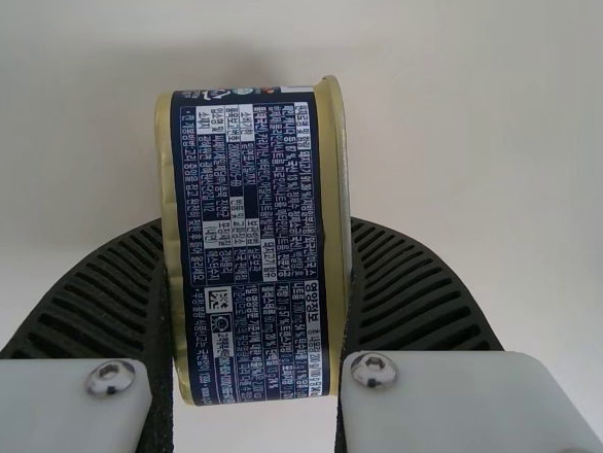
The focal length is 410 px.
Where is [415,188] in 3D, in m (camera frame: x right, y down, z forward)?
(0.051, -0.017, 0.182)

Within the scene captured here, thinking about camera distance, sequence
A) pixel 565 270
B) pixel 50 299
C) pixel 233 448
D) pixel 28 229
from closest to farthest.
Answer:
pixel 50 299, pixel 28 229, pixel 233 448, pixel 565 270

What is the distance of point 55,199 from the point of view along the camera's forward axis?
0.503ft

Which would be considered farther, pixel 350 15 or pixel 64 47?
pixel 350 15

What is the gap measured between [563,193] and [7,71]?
0.805 ft

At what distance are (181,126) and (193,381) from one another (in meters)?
0.06

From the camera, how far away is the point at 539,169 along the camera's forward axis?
0.19 m

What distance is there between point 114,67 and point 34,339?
0.12 metres

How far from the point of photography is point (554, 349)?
20.3 cm

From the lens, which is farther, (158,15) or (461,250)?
(461,250)

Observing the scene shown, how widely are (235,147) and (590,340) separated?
0.21m

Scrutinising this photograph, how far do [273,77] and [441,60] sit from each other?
76 mm

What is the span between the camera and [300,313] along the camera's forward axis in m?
0.10

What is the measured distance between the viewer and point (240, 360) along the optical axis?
10.0 centimetres

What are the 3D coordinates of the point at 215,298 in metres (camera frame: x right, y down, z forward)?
(-0.021, 0.017, 0.097)

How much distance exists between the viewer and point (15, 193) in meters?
0.15

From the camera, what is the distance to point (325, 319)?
0.10 m

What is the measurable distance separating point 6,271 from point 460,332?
0.529 ft

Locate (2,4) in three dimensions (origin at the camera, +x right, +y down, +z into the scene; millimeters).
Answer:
(-112, -83, 148)

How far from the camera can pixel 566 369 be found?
206 millimetres

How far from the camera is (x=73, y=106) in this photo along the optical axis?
15.3cm

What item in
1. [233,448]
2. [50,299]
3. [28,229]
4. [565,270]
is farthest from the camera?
[565,270]

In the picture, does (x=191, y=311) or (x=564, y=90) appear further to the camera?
(x=564, y=90)
